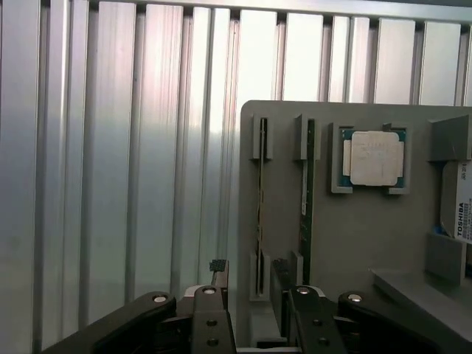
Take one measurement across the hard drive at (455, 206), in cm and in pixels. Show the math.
Real span ≈ 5.9 cm
Edge pixels: (455, 161), (455, 238)
Span in pixels = 238 - 161 = 77 px
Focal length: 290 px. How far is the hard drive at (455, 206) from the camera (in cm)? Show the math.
Distance from the camera = focal length * real span / span in pixels = 290 * 5.9 / 77 = 22.2 cm
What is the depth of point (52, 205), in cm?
25.0
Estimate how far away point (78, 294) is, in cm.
25.2
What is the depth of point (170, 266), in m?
0.252
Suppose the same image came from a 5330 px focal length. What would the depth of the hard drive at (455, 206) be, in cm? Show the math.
Distance from the camera = focal length * real span / span in pixels = 5330 * 5.9 / 77 = 408.4 cm
